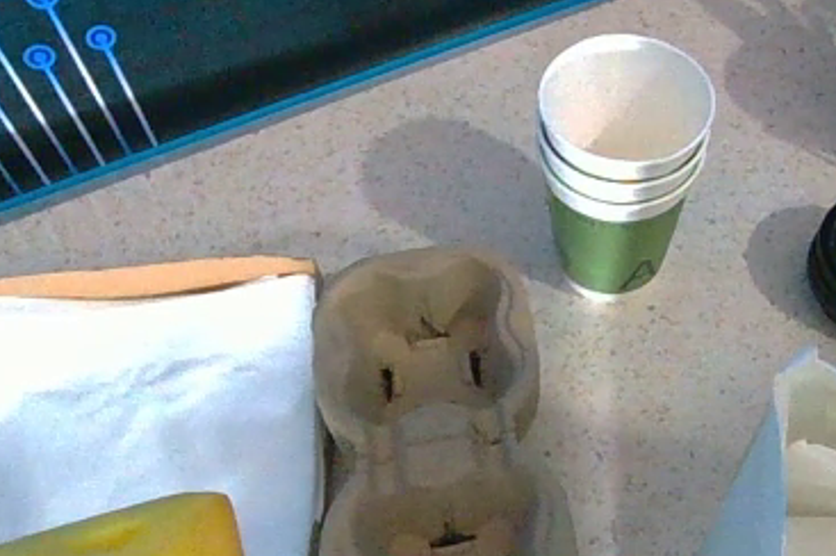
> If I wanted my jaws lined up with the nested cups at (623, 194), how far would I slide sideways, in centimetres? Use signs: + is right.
2.8
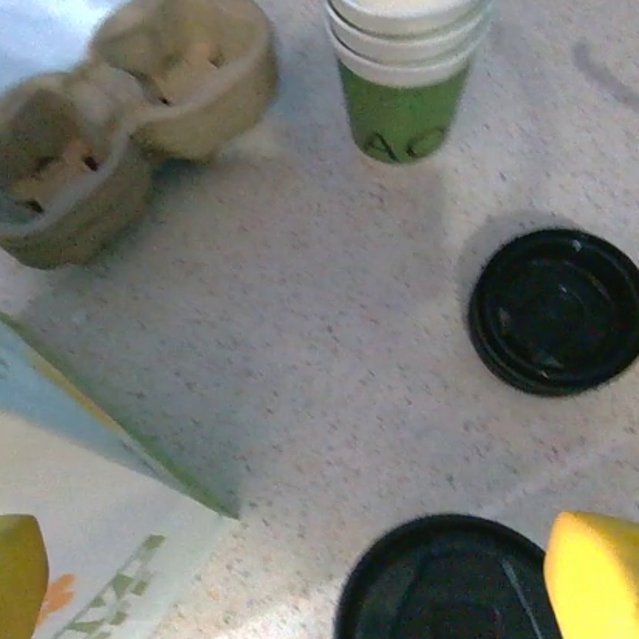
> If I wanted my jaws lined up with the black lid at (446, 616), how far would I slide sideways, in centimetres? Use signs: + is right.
5.2
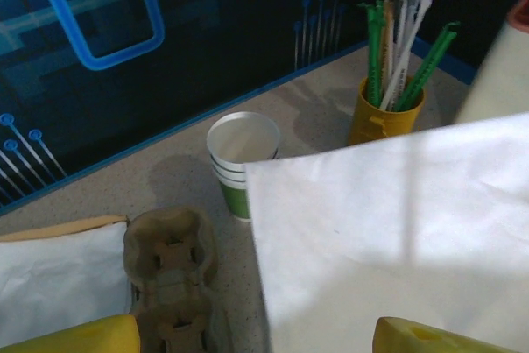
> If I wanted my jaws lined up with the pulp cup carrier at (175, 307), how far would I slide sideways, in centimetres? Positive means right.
-8.5
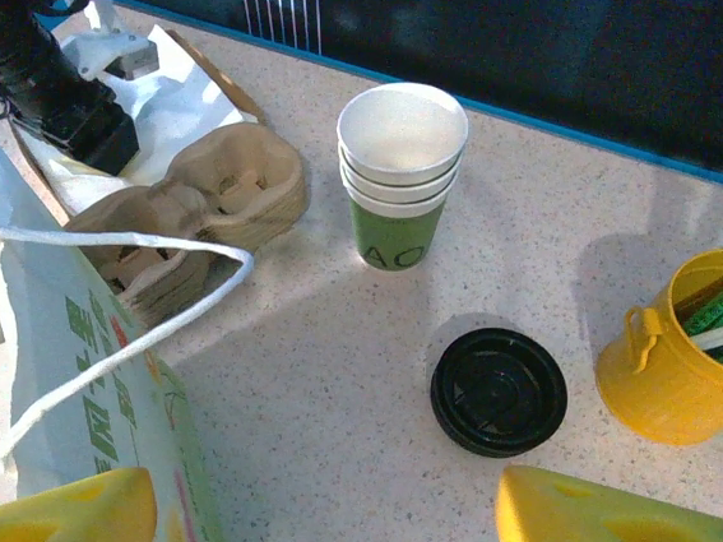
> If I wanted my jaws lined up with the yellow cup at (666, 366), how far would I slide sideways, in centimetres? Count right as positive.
21.0
